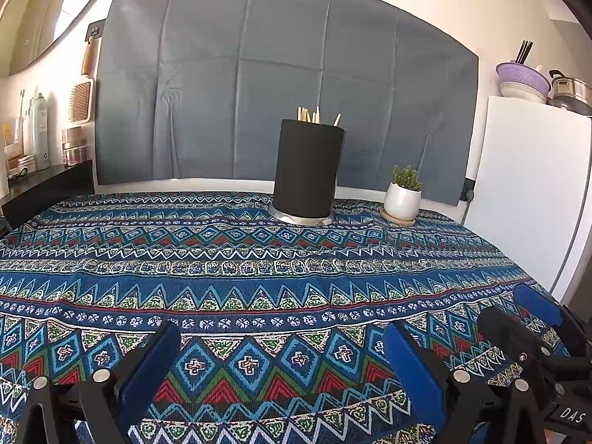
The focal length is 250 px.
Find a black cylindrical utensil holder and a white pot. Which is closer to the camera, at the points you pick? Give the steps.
Black cylindrical utensil holder: at (309, 149), depth ≈ 35.5 cm
White pot: at (400, 202), depth ≈ 46.6 cm
Compare the depths: 35.5 < 46.6
Answer: black cylindrical utensil holder
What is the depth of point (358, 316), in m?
0.22
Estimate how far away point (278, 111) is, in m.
0.54
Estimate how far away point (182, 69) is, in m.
0.45
